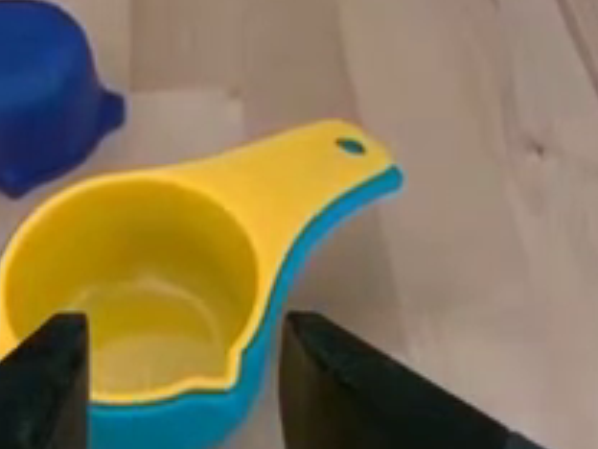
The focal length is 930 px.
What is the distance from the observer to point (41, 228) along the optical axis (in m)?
0.280

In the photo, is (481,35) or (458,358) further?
(481,35)

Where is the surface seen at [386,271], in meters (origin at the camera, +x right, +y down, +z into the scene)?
(0.029, 0.017, 0.346)

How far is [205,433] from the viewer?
0.880 ft

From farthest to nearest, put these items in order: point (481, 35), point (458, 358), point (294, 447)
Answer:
point (481, 35)
point (458, 358)
point (294, 447)

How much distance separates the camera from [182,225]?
11.84 inches

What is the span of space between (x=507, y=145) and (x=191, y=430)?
7.31 inches

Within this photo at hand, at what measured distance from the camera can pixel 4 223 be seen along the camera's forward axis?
0.351 meters

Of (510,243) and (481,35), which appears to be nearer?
(510,243)

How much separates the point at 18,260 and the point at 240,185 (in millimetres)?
72

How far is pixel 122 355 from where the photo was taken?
31.2cm

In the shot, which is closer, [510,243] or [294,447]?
[294,447]

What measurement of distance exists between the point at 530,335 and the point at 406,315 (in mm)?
39

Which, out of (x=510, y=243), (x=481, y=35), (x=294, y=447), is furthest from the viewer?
(x=481, y=35)

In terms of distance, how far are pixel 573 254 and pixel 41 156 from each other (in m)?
0.197

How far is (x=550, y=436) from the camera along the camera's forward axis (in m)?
0.311

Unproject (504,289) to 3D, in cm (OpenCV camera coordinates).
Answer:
(6.8, 2.2, 34.4)

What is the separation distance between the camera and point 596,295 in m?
0.344

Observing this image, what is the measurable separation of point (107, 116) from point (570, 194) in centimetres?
18.0

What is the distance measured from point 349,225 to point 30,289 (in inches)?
5.07

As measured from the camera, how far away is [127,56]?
1.347ft

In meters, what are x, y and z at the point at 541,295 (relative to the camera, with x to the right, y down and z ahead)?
(0.079, 0.024, 0.343)

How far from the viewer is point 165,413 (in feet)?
0.824
